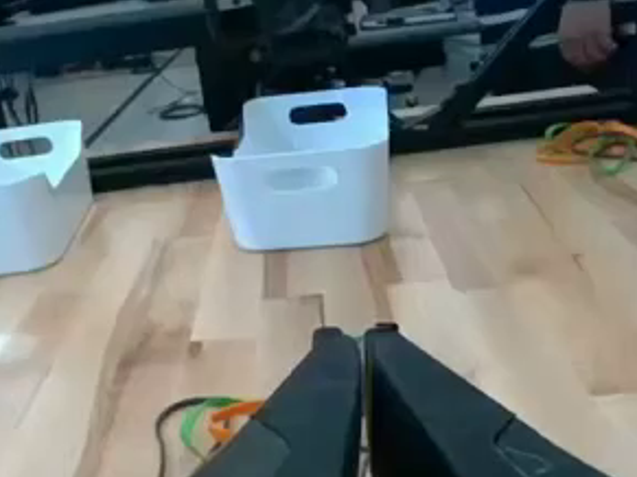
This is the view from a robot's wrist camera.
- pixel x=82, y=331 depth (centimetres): 48.3
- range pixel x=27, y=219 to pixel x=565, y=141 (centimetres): 49.7
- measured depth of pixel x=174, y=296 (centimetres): 51.6
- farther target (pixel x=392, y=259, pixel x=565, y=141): pixel x=565, y=141
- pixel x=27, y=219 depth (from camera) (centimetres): 56.7
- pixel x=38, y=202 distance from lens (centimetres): 57.4
